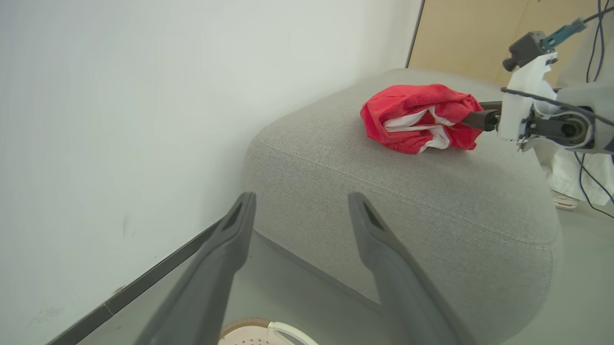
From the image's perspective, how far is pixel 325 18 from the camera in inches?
27.29

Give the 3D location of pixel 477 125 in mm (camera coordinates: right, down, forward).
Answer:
(222, -56, 299)

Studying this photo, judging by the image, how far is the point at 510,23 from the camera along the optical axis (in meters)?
1.290

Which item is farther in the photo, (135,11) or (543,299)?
(135,11)

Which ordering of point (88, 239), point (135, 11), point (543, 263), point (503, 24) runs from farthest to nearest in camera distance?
point (503, 24), point (88, 239), point (135, 11), point (543, 263)

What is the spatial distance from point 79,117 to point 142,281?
1.177ft

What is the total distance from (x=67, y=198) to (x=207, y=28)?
358 millimetres

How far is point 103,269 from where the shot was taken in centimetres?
41.1

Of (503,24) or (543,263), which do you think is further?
(503,24)

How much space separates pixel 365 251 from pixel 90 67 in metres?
0.417

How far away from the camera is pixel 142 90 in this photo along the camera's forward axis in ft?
1.197

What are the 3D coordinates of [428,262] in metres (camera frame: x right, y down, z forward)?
(0.164, 0.128, 0.314)

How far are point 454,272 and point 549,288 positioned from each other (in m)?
0.114

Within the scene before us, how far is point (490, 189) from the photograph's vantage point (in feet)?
1.018

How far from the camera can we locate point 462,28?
1.394 meters

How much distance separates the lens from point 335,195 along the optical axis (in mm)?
367

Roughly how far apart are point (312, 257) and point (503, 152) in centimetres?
38.1

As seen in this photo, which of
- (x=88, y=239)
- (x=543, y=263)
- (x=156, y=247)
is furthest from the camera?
(x=156, y=247)

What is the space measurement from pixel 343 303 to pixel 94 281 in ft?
1.585

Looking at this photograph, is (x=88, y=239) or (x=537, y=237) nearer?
(x=537, y=237)

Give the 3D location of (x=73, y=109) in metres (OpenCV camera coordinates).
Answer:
(-0.318, -0.081, 0.301)

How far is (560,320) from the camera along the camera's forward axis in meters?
0.469

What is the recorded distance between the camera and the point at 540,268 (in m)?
0.266
